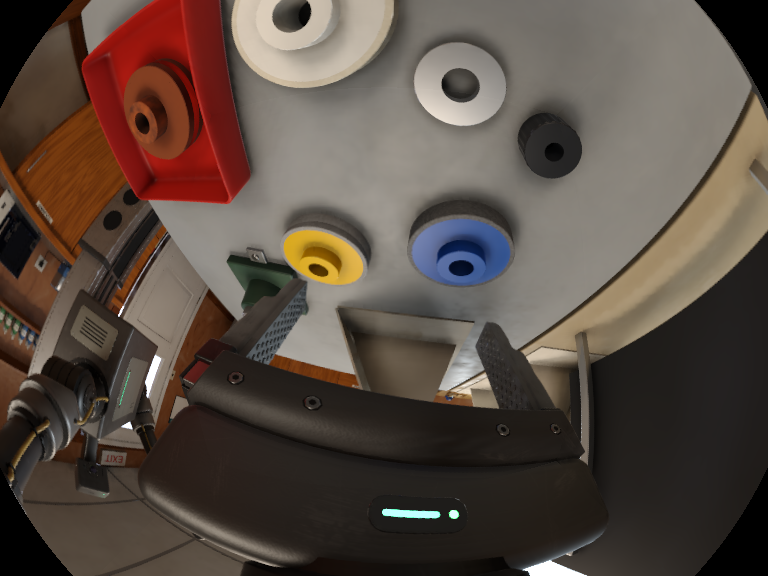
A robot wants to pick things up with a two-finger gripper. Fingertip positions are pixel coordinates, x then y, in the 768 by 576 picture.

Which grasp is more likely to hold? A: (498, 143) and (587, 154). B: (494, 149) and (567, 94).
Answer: A

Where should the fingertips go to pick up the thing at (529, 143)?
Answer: [[511, 167], [581, 116]]

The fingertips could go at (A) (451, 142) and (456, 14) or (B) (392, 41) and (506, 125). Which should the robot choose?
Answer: A

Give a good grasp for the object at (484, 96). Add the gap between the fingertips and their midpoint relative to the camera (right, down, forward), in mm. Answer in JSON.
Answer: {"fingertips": [[400, 101], [520, 68]], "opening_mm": 72, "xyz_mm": [41, -112, 103]}

